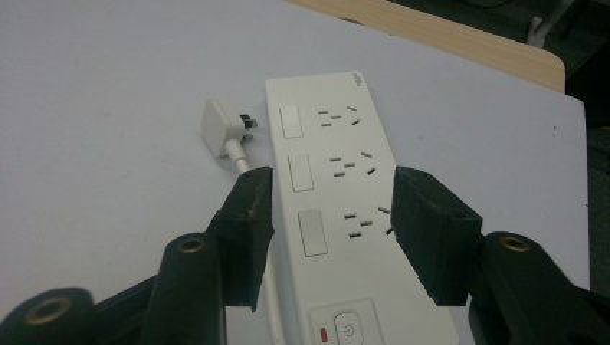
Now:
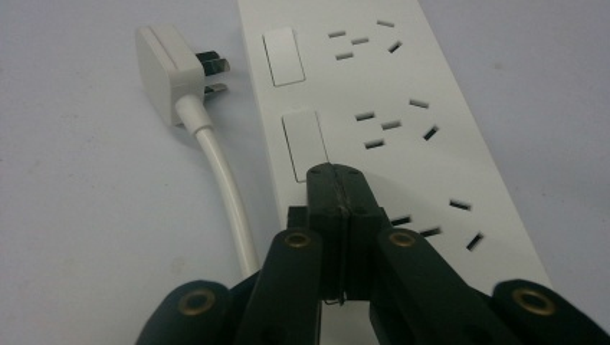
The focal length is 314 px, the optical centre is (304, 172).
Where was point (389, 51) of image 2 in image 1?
[352, 124]
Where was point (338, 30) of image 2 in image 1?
[324, 110]
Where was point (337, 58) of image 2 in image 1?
[322, 125]
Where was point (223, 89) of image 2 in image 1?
[250, 137]
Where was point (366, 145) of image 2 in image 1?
[334, 175]
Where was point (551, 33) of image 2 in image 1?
[455, 121]
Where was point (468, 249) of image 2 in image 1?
[385, 233]
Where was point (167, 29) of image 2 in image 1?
[225, 101]
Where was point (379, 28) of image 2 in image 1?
[347, 110]
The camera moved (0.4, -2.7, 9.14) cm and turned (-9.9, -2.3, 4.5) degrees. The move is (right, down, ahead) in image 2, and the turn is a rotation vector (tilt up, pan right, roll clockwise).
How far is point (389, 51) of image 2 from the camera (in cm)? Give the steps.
Match in image 1: (352, 124)
Lens distortion: small
Corrected for the turn = (352, 124) rotated by (9.9, 2.3, -4.5) degrees = (361, 61)
Shift in x = 361 - 389 = -28 px
Pixels from centre = 361 - 304 = 57 px
Depth = (focal length · move right - pixels from centre · move ahead) / shift = (314 · 0.4 - 57 · 9.14) / (-28) = (125.6 - 520.98) / (-28) = -395.38 / (-28) = 14.1 cm
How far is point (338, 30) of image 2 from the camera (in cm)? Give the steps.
Match in image 1: (324, 110)
Lens distortion: small
Corrected for the turn = (324, 110) rotated by (9.9, 2.3, -4.5) degrees = (331, 49)
Shift in y = 49 - 30 = 19 px
Pixels from centre = 49 - 172 = -123 px
Depth = (focal length · move down - pixels from centre · move ahead) / shift = (314 · (-2.7) - (-123) · 9.14) / 19 = (-847.8 - (-1124.22)) / 19 = 276.42 / 19 = 14.5 cm
